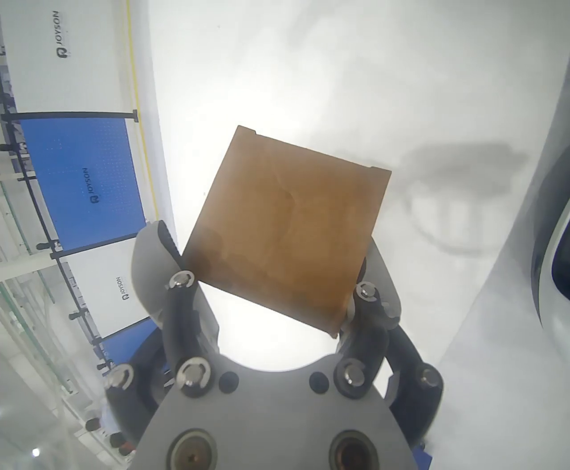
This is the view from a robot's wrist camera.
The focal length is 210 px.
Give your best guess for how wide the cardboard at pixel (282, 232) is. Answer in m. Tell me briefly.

For the cardboard at pixel (282, 232), the width is 0.083 meters.

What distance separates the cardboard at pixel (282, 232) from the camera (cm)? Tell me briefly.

The cardboard at pixel (282, 232) sits 10.3 centimeters from the camera.

